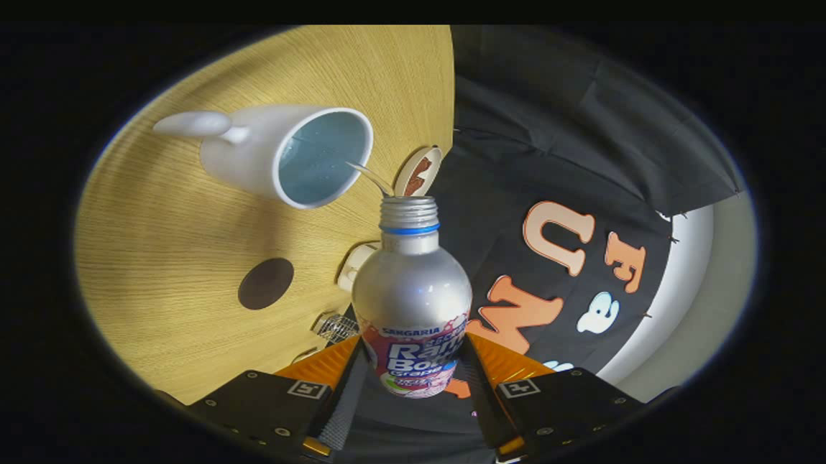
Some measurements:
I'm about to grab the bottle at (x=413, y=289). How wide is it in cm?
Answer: 6.1 centimeters
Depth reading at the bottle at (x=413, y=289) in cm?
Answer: 10.1 centimeters
